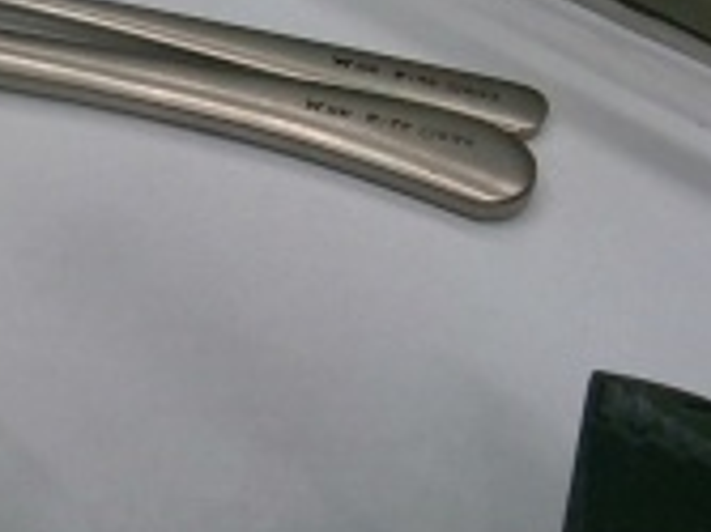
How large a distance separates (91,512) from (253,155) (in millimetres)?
70

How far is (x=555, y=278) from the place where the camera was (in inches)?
5.99

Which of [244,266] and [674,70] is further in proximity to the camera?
[674,70]

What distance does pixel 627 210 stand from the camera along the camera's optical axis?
16.3cm

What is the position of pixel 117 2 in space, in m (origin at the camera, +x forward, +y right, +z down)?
(0.181, -0.047, -0.052)

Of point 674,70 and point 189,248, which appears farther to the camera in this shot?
point 674,70

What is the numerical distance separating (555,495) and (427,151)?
6.0 cm

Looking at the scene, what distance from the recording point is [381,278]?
148mm

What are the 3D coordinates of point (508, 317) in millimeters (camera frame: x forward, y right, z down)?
(146, 22, 8)

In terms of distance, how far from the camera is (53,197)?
149 mm

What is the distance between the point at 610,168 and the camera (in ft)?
0.55

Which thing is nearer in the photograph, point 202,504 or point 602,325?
point 202,504

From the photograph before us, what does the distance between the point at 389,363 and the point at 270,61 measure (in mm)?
64

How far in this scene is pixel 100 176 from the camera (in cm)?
15.3

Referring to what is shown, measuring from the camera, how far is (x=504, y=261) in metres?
0.15

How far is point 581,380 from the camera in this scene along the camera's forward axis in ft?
0.46

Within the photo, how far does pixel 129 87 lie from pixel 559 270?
0.255 feet

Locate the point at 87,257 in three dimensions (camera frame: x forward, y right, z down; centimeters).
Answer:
(14.2, -4.2, -0.2)

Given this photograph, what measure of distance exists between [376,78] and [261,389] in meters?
0.07

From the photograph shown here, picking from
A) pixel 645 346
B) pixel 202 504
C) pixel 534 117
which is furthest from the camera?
pixel 534 117

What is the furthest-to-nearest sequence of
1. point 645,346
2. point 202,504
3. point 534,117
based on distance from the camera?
point 534,117 > point 645,346 > point 202,504

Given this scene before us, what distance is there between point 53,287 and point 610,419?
83mm

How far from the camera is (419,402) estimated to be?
13.5 cm
